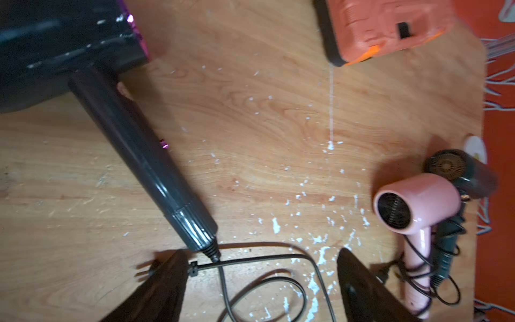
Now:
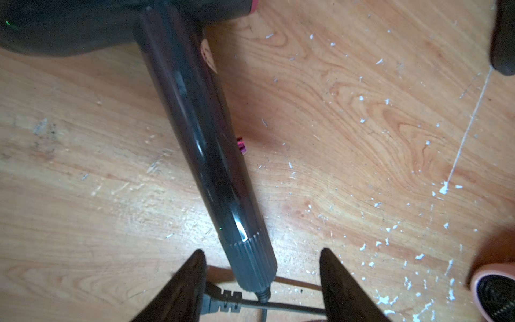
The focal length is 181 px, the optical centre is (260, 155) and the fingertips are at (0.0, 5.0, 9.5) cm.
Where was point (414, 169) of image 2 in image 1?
[305, 138]
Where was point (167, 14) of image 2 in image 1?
[91, 72]
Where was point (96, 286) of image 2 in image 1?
[64, 298]
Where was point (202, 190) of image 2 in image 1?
[144, 186]
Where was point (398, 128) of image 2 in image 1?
[284, 112]
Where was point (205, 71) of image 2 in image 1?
[123, 100]
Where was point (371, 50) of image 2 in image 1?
[248, 68]
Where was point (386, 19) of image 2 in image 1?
[252, 48]
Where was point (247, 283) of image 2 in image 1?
[194, 243]
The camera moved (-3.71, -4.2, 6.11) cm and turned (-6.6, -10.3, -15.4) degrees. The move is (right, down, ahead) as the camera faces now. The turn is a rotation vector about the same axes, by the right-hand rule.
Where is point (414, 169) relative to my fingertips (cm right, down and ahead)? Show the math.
In image 1: (305, 138)
Lens distortion: small
Corrected for the turn = (305, 138) rotated by (6.6, 10.3, 15.4) degrees = (348, 133)
Shift in x = 348 - 414 = -66 px
Pixels from centre = 348 - 260 = 88 px
Depth = (focal length × move right - pixels from centre × move ahead) / shift = (181 × (-3.71) - 88 × 6.11) / (-66) = (-671.51 - 537.68) / (-66) = -1209.19 / (-66) = 18.3 cm
Right of the camera = (x - centre x) × depth / focal length = (414 - 260) × 18.3 / 181 = 15.6 cm
Down from the camera = (y - centre y) × depth / focal length = (169 - 155) × 18.3 / 181 = 1.4 cm
Offset = (right, down, depth) - fingertips = (15.6, 1.4, 18.3) - (0.0, 5.0, 9.5) = (15.6, -3.6, 8.8) cm
If I closed now, would that point be between the fingertips? no
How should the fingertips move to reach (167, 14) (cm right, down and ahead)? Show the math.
In image 1: (91, 72)
Lens distortion: small
Corrected for the turn = (91, 72) rotated by (6.6, 10.3, 15.4) degrees = (162, 22)
Shift in y = 22 - 14 = 8 px, too small to triangulate
Depth ≈ 8.0 cm
Right of the camera ≈ -4.1 cm
Down from the camera ≈ -5.8 cm
Offset = (right, down, depth) - fingertips = (-4.1, -5.8, 8.0) - (0.0, 5.0, 9.5) = (-4.1, -10.8, -1.5) cm
If I closed now, would that point be between the fingertips? no
